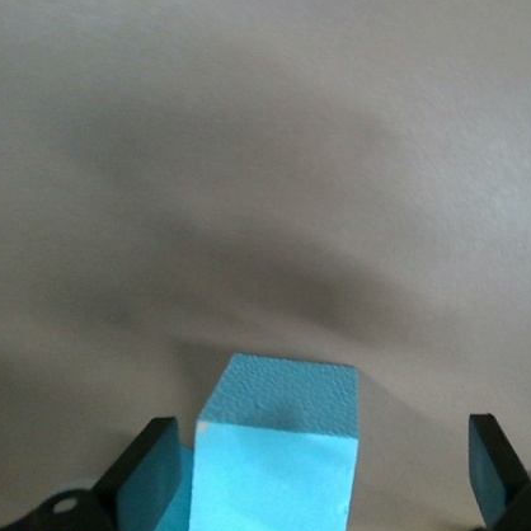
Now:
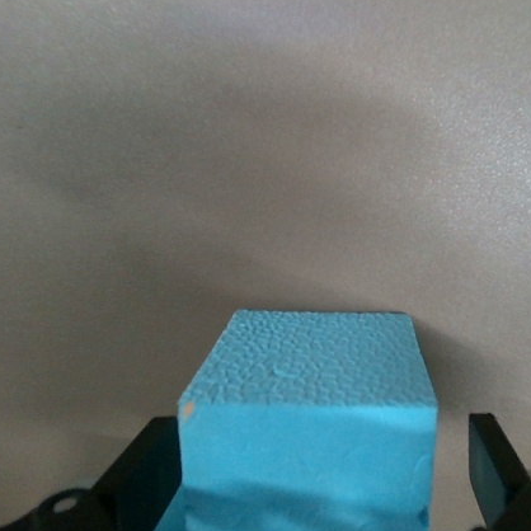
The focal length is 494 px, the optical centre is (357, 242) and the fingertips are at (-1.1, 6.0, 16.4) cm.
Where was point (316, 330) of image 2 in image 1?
[289, 375]
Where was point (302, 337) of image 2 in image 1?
[279, 380]
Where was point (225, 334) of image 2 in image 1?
[226, 373]
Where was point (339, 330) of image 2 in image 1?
[305, 377]
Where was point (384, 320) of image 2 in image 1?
[338, 371]
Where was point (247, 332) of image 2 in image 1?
[241, 372]
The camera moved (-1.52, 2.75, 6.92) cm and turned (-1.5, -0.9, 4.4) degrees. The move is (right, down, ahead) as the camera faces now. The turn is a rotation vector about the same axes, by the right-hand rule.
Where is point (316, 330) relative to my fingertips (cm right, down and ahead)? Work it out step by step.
In image 1: (289, 375)
Lens distortion: small
Without the rotation = (289, 375) rotated by (1.5, 0.9, -4.4) degrees = (307, 365)
Disparity in y = 365 - 330 = 35 px
Pixels from centre = 365 - 242 = 123 px
Depth = (focal length * move down - pixels from centre * move ahead) / disparity = (494 * 2.75 - 123 * 6.92) / 35 = (1358.5 - 851.16) / 35 = 507.34 / 35 = 14.5 cm
Right of the camera = (x - centre x) * depth / focal length = (316 - 357) * 14.5 / 494 = -1.2 cm
Down from the camera = (y - centre y) * depth / focal length = (330 - 242) * 14.5 / 494 = 2.6 cm
From the fingertips = (right, down, depth) - fingertips = (-1.2, 2.6, 14.5) - (-1.1, 6.0, 16.4) = (-0.1, -3.4, -1.9) cm
Would closing now pinch that exact spot? no
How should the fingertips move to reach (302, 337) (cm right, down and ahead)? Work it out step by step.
In image 1: (279, 380)
Lens distortion: small
Without the rotation = (279, 380) rotated by (1.5, 0.9, -4.4) degrees = (298, 371)
Disparity in y = 371 - 337 = 34 px
Pixels from centre = 371 - 242 = 129 px
Depth = (focal length * move down - pixels from centre * move ahead) / disparity = (494 * 2.75 - 129 * 6.92) / 34 = (1358.5 - 892.68) / 34 = 465.82 / 34 = 13.7 cm
Right of the camera = (x - centre x) * depth / focal length = (302 - 357) * 13.7 / 494 = -1.5 cm
Down from the camera = (y - centre y) * depth / focal length = (337 - 242) * 13.7 / 494 = 2.6 cm
From the fingertips = (right, down, depth) - fingertips = (-1.5, 2.6, 13.7) - (-1.1, 6.0, 16.4) = (-0.4, -3.4, -2.7) cm
Would closing now pinch that exact spot? no
